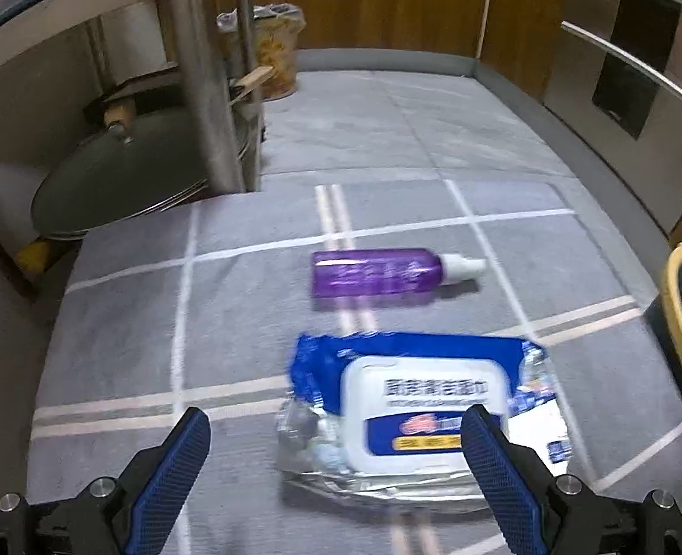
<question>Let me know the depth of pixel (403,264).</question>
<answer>243 millimeters</answer>
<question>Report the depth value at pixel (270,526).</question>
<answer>156 millimeters</answer>
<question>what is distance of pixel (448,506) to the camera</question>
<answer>157 millimeters</answer>
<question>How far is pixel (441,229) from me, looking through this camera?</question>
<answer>308 millimeters</answer>
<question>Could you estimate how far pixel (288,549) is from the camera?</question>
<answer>148 millimeters</answer>
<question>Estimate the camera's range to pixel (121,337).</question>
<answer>229 millimeters</answer>
